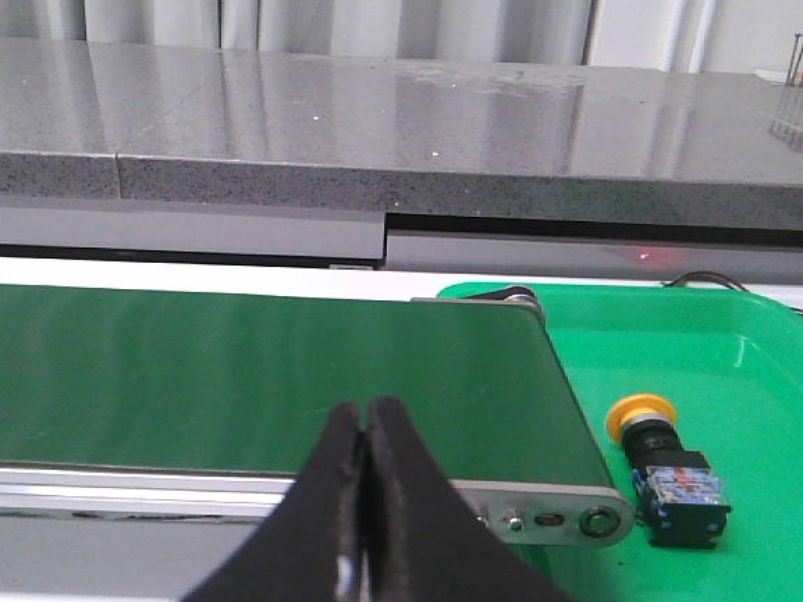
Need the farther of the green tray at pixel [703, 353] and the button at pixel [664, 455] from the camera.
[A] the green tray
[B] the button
[A] the green tray

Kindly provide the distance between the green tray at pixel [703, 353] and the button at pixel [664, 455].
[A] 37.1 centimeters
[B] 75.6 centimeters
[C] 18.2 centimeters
[C] 18.2 centimeters

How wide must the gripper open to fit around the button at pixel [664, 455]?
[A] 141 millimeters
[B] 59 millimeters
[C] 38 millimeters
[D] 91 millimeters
[C] 38 millimeters

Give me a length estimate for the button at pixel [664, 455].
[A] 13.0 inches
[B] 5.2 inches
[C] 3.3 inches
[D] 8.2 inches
[C] 3.3 inches

